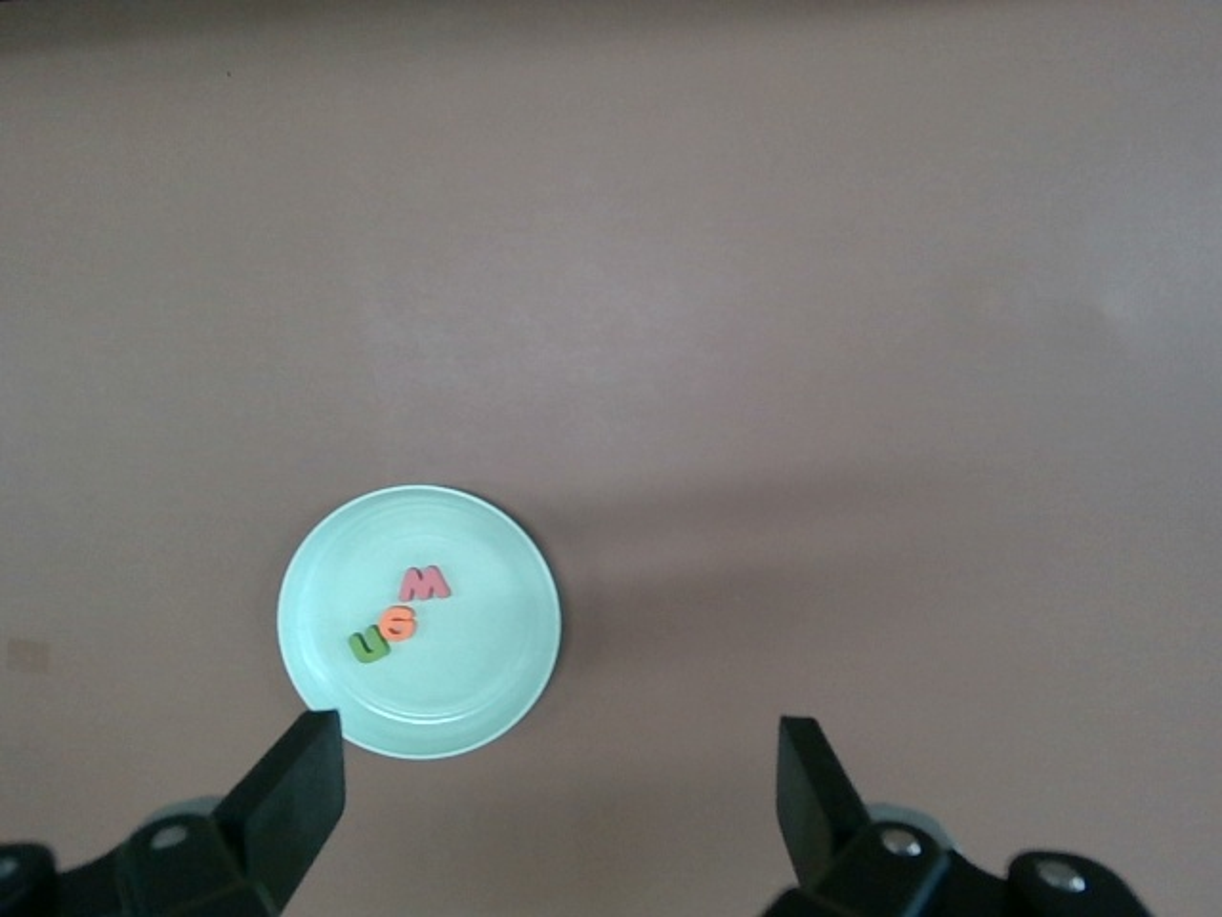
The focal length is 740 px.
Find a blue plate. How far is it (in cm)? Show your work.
Position in the image: (447, 688)
Endpoints: (279, 621), (560, 621)
Size in the image = 560 − 279 = 281 px
Real size ≈ 19.9 cm
Distance from the camera = focal length × real size / size in the image = 740 × 19.9 / 281 = 52.4 cm
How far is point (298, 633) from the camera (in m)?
0.53
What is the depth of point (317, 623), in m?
0.54
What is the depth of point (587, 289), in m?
0.53
